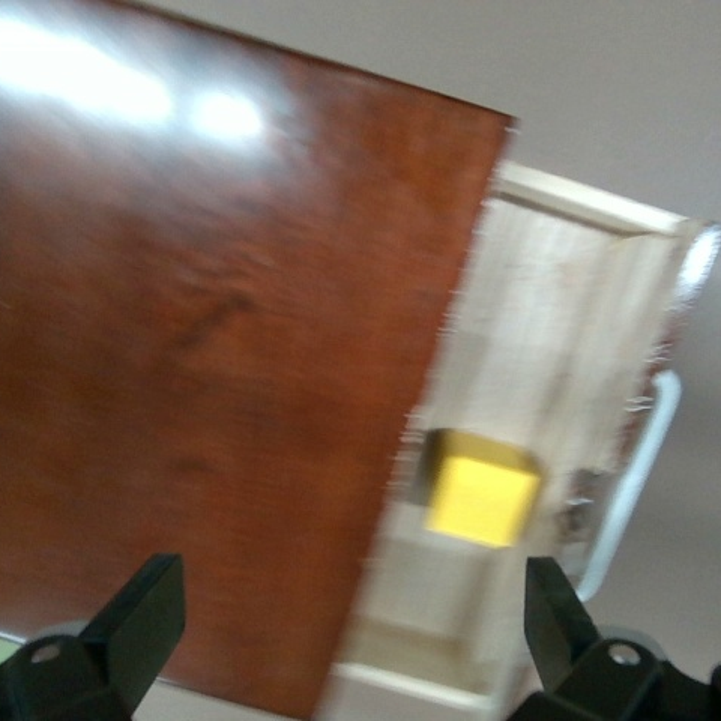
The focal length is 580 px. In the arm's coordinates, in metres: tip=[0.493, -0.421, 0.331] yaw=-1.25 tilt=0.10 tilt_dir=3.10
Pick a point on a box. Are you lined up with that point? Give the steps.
Box: pixel (177, 377)
Spot straight below the gripper: (379, 443)
Offset right in the image ≈ -0.100 m
Offset up in the image ≈ 0.034 m
Image right, in the arm's axes = (cos(yaw), sin(yaw)) = (cos(-1.25), sin(-1.25)) = (0.315, -0.949)
Image up, in the arm's axes = (-sin(yaw), cos(yaw)) = (0.949, 0.315)
Move = offset right × image right + offset up × image up = -0.100 × (0.315, -0.949) + 0.034 × (0.949, 0.315) = (0.001, 0.106) m
Target = tip + move = (0.493, -0.421) + (0.001, 0.106) = (0.494, -0.315) m
Length of the move = √(0.001² + 0.106²) = 0.106 m
Lined up (within 0.02 m)? 0.106 ≥ 0.02, so no
